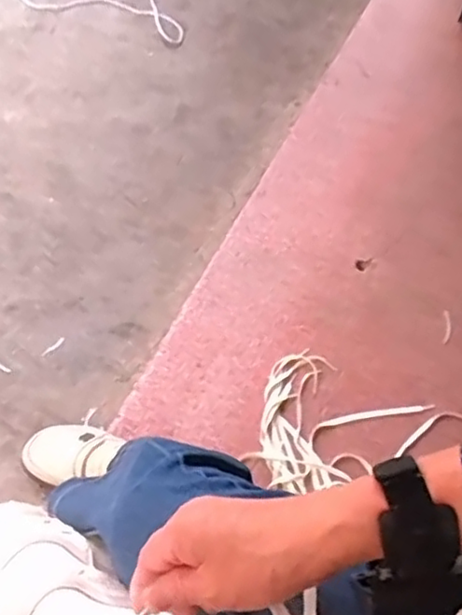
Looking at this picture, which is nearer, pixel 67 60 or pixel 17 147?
pixel 17 147

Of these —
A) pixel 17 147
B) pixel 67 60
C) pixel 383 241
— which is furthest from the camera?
pixel 67 60

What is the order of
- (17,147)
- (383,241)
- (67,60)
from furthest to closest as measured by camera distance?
1. (67,60)
2. (17,147)
3. (383,241)

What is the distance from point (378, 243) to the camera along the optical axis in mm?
1070

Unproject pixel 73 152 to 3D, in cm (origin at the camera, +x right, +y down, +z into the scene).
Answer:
(-28.7, -28.2, 119.4)

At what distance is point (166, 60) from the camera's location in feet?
4.348

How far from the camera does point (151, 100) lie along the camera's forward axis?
126.9 centimetres

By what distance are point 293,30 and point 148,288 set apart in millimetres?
678

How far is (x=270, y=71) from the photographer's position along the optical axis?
1310 mm

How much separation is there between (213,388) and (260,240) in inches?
10.82

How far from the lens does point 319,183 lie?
1138mm

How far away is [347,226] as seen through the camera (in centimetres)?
109.0

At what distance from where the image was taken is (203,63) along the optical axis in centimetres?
131.4

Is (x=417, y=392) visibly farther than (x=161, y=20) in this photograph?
No

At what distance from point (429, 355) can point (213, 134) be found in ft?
1.878

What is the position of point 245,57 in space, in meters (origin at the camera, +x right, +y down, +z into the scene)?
(0.029, -0.509, 1.333)

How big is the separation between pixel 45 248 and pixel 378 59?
740 millimetres

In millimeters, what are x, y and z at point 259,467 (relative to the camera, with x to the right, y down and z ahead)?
(38, 218, 879)

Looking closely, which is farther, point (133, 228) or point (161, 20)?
point (161, 20)

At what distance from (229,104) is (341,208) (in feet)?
1.097

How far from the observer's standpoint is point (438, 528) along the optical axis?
302 millimetres

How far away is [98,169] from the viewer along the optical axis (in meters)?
1.185

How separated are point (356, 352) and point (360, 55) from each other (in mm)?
646
